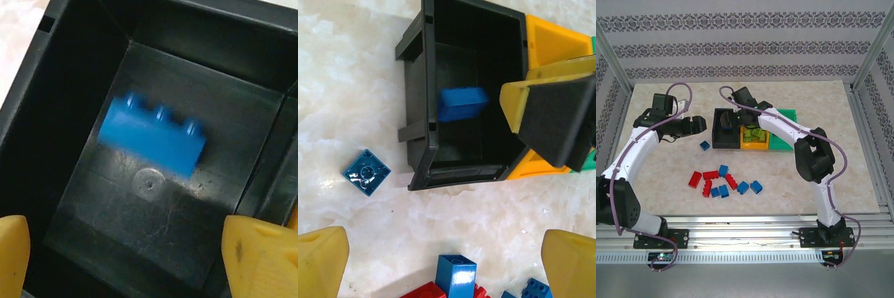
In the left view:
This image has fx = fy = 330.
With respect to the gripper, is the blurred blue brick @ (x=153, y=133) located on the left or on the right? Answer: right
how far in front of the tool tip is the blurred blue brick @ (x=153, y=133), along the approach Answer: 81 mm
